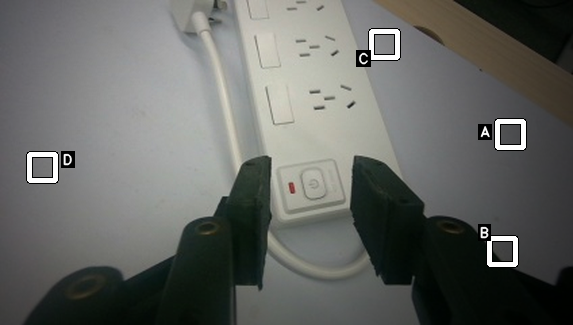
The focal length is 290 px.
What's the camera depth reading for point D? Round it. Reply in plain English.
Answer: 18 centimetres or so.
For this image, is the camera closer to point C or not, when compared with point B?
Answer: no
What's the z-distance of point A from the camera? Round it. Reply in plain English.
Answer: It's 24 centimetres away.
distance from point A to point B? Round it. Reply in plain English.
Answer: Straight line: 10 centimetres.
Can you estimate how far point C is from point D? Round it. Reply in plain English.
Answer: Best guess: 28 centimetres.
